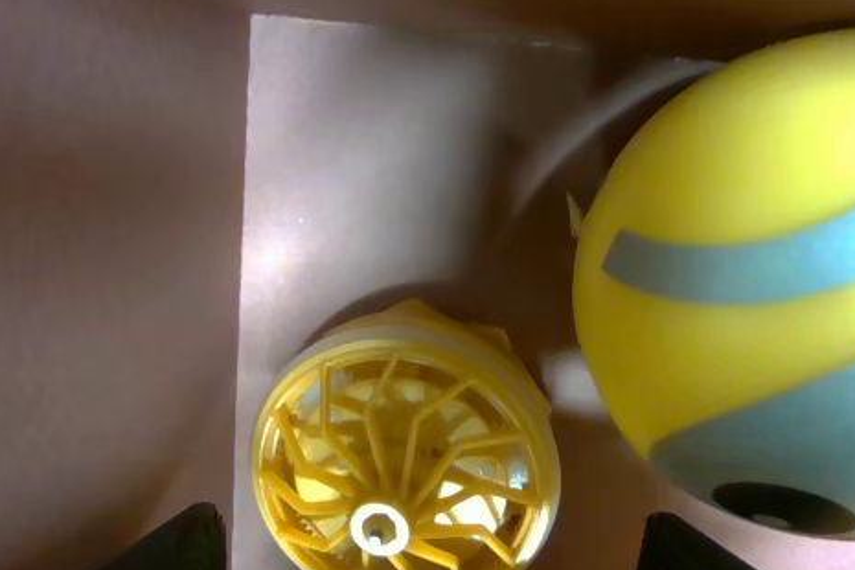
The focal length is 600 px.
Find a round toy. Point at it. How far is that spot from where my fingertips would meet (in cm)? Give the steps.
Where the fingertips would meet: pixel (430, 533), depth ≈ 9.5 cm
Round toy: pixel (798, 282), depth ≈ 6.1 cm
Ahead = object depth - fingertip depth = 6.1 - 9.5 = -3.4 cm
Right of the fingertips ≈ 3.8 cm
Down from the fingertips ≈ -3.8 cm
Straight-line distance = sqrt(ahead^2 + right^2 + down^2) = sqrt((-3.4)^2 + 3.8^2 + (-3.8)^2) = 6.4 cm
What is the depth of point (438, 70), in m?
0.10
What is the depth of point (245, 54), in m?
0.11
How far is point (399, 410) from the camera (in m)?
0.10
